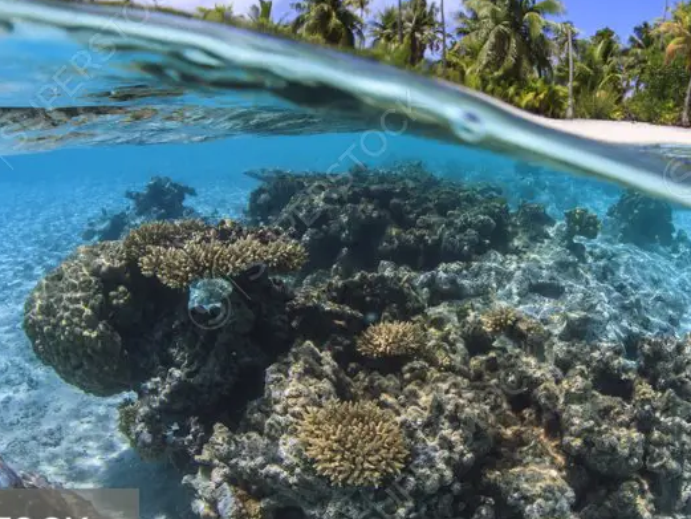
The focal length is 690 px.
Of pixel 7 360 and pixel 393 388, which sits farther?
pixel 7 360

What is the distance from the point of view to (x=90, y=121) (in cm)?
1531

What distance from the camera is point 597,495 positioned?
688 cm

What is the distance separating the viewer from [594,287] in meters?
11.2

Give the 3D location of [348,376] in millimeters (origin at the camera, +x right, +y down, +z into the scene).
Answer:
(54, 1330, 8011)

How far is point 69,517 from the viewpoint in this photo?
716 centimetres

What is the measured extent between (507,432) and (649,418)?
5.26 feet

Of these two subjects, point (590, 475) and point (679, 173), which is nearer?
point (590, 475)

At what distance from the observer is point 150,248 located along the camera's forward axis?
336 inches

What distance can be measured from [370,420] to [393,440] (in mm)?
332

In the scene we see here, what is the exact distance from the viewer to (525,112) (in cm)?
1102

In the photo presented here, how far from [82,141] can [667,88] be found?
80.1 ft

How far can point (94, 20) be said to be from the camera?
909 centimetres

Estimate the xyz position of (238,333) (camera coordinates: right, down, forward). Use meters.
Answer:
(-1.20, 0.85, 8.21)

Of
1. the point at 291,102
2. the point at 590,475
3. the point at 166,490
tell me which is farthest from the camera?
the point at 291,102

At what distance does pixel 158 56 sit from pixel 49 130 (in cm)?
705

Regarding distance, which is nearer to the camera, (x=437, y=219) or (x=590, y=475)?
(x=590, y=475)

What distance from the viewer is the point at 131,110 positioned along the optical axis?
46.5 feet

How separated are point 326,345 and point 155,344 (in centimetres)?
204

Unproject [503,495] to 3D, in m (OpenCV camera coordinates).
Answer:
(1.54, 2.28, 6.64)

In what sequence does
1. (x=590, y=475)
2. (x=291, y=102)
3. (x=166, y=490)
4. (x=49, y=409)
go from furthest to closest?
(x=291, y=102), (x=49, y=409), (x=166, y=490), (x=590, y=475)

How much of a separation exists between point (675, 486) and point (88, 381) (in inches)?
267

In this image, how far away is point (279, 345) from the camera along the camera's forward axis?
8.46 m
